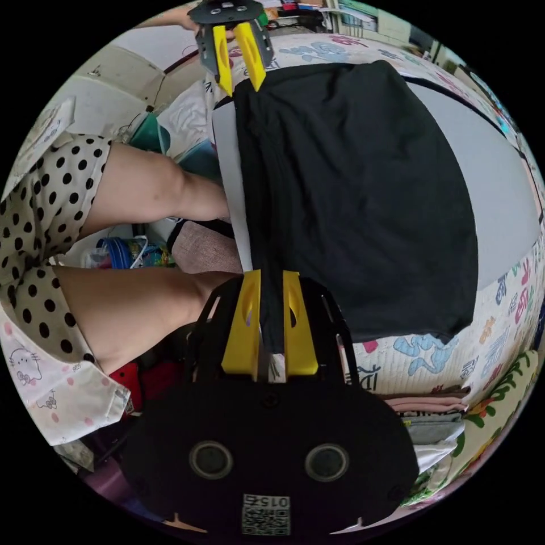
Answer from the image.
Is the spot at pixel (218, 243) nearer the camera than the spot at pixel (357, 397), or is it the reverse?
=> spot at pixel (357, 397)
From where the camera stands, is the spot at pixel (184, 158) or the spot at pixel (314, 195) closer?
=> spot at pixel (314, 195)
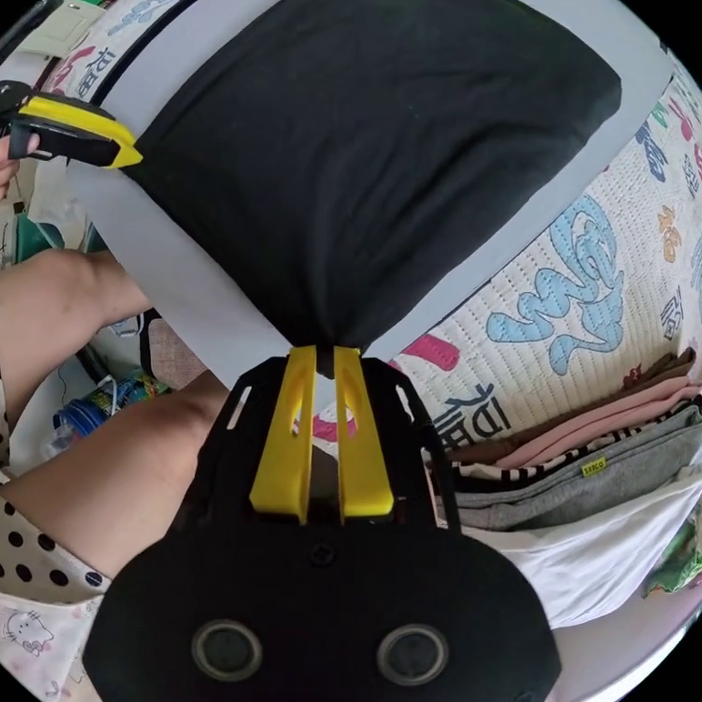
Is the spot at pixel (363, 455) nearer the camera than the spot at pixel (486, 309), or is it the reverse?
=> spot at pixel (363, 455)
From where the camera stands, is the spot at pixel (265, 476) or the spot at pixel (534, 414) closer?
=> spot at pixel (265, 476)
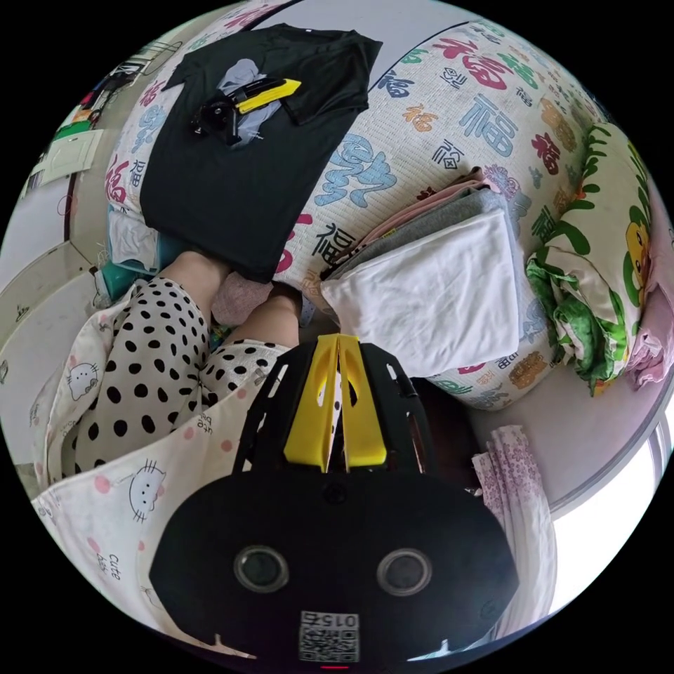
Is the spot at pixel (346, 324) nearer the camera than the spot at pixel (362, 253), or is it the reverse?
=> spot at pixel (362, 253)
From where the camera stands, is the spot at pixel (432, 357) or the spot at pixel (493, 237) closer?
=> spot at pixel (493, 237)
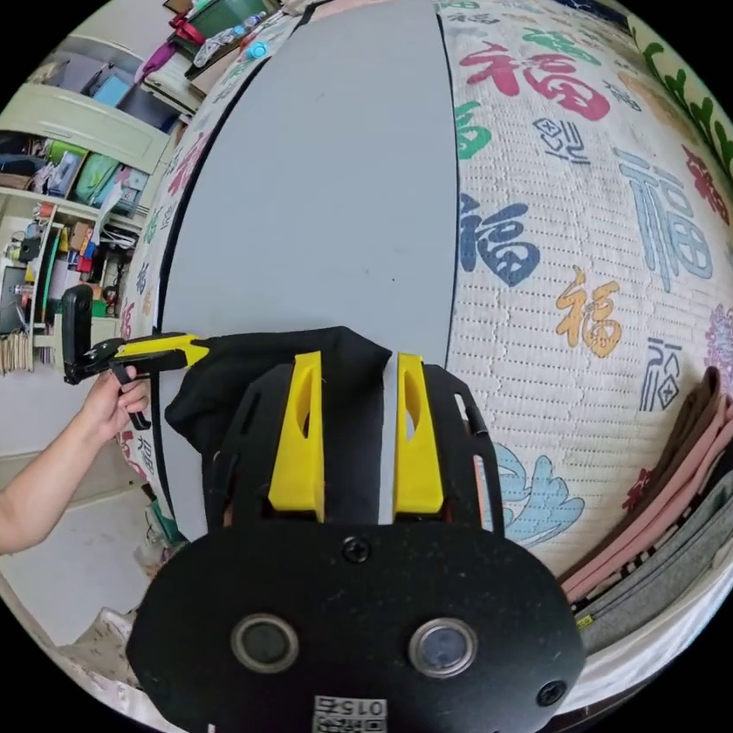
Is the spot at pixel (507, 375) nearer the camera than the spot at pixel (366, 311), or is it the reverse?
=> spot at pixel (507, 375)
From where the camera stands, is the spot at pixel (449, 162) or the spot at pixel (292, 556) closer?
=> spot at pixel (292, 556)
